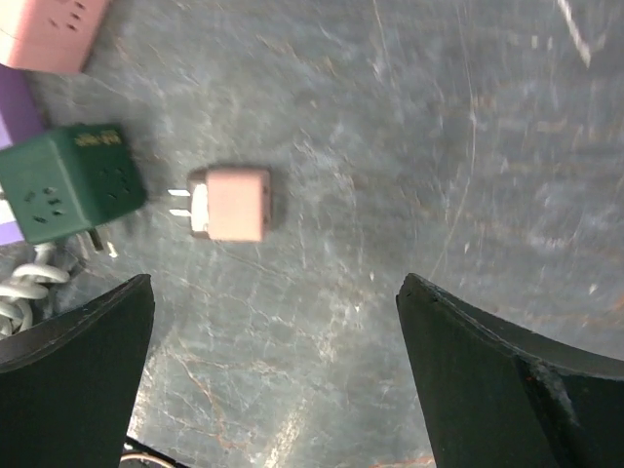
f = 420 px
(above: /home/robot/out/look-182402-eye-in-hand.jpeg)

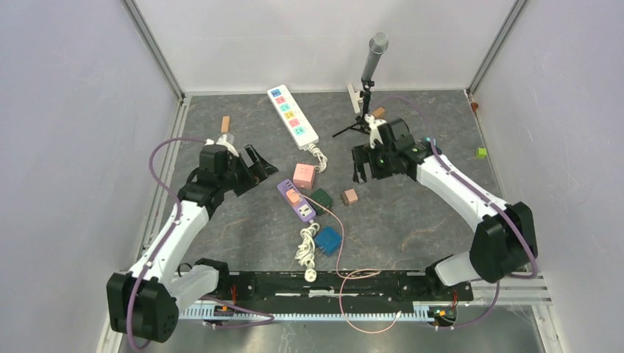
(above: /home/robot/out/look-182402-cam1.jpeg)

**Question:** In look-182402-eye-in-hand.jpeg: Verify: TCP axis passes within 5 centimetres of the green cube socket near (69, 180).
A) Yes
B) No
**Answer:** B

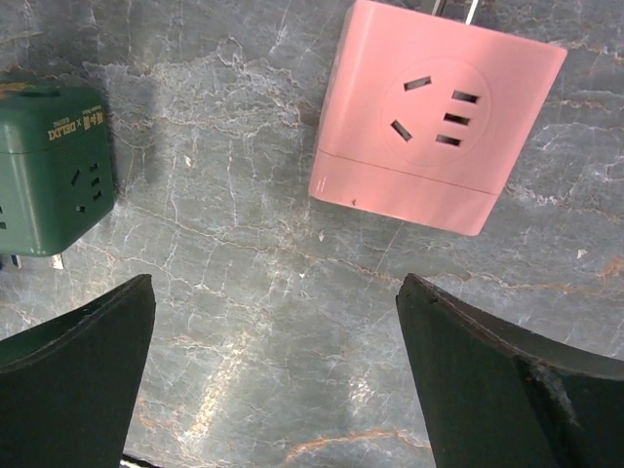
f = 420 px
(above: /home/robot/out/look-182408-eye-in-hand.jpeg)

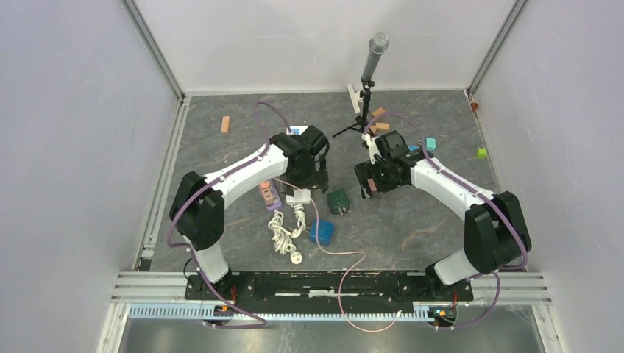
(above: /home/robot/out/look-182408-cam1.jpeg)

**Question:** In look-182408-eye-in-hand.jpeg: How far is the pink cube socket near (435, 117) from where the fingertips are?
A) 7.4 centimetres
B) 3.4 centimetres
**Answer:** A

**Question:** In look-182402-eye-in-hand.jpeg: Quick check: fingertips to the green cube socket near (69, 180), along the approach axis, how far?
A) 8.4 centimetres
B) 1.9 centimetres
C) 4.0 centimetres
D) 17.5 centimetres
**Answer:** A

